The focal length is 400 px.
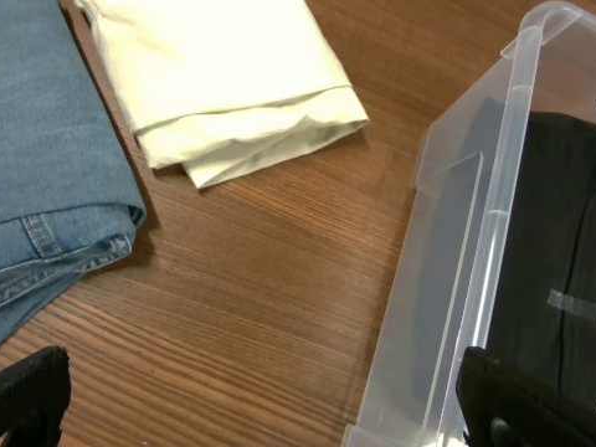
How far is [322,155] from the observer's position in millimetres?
347

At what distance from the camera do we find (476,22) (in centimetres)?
42.6

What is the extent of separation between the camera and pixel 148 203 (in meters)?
0.30

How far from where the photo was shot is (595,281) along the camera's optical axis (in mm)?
321

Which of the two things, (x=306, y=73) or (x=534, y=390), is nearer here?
(x=534, y=390)

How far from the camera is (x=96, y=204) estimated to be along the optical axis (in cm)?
24.1

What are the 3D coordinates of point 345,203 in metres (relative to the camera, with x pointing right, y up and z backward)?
(0.039, 0.017, -0.345)

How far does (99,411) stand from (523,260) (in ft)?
1.05

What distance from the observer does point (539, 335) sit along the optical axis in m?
0.31

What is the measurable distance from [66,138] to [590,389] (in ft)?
1.36

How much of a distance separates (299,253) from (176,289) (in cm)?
9.9

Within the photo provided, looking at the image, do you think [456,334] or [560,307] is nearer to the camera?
[456,334]

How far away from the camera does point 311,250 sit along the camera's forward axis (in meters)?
0.33

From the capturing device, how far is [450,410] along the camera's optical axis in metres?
0.20

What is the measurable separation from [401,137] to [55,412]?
0.34 metres

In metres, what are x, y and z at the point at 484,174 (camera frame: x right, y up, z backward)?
(0.110, 0.029, -0.246)

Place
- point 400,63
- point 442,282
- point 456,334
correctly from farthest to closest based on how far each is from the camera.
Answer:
point 400,63 > point 442,282 > point 456,334

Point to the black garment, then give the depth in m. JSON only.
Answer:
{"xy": [595, 236], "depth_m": 0.324}
